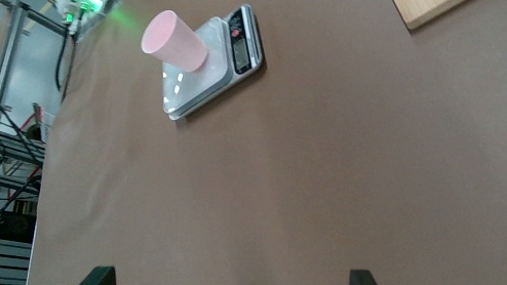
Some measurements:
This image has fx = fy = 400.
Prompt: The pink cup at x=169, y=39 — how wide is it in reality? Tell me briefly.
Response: Something like 6.3 centimeters.

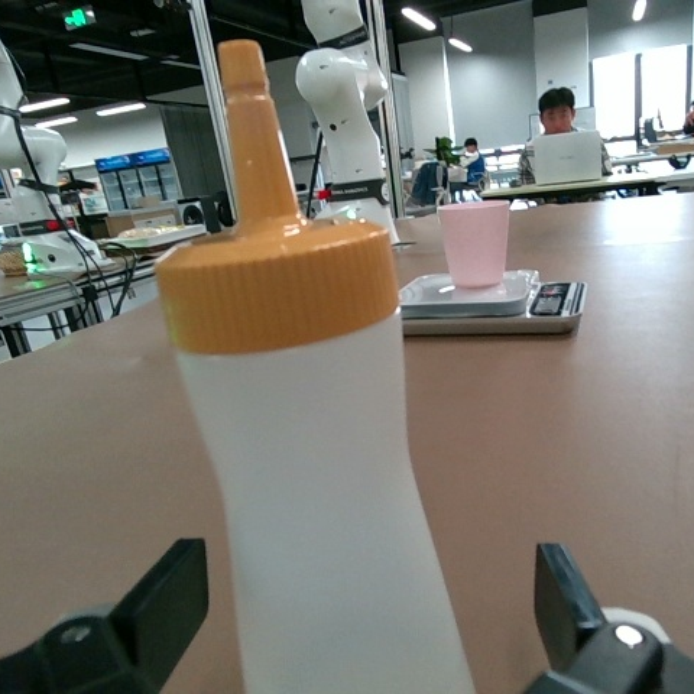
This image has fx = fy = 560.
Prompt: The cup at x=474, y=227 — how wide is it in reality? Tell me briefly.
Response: Something like 6.5 centimeters.

